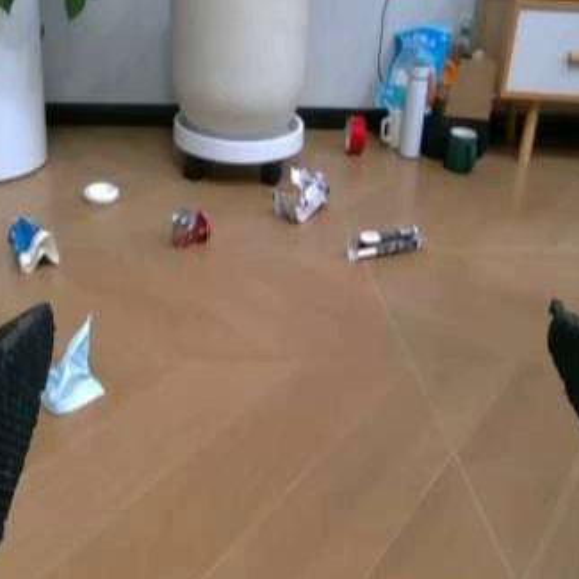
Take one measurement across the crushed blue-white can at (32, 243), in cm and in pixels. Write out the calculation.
Real size: about 10.3 cm
Edge pixels: (21, 216), (40, 262)
Size in pixels = sqrt((40 - 21)^2 + (262 - 216)^2) = 50 px
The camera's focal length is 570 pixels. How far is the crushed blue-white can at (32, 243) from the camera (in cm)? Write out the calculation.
Depth = focal length * real size / size in pixels = 570 * 10.3 / 50 = 117.4 cm
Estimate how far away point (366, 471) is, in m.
0.816
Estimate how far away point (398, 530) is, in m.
0.741
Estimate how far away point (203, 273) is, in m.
1.247
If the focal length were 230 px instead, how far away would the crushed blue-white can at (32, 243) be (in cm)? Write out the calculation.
Depth = focal length * real size / size in pixels = 230 * 10.3 / 50 = 47.4 cm
